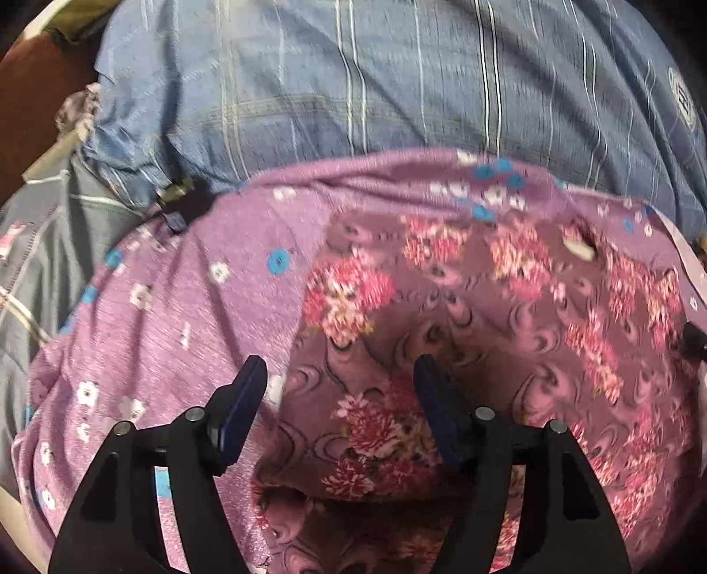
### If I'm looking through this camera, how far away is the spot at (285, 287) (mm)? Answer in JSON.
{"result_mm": 185}

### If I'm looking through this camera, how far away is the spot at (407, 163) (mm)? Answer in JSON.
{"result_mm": 224}

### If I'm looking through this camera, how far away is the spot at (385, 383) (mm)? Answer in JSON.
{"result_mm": 117}

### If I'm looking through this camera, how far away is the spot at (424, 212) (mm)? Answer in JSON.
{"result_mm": 227}

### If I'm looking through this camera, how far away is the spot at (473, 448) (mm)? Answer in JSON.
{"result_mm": 61}

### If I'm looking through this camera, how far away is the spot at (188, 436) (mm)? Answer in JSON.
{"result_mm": 61}

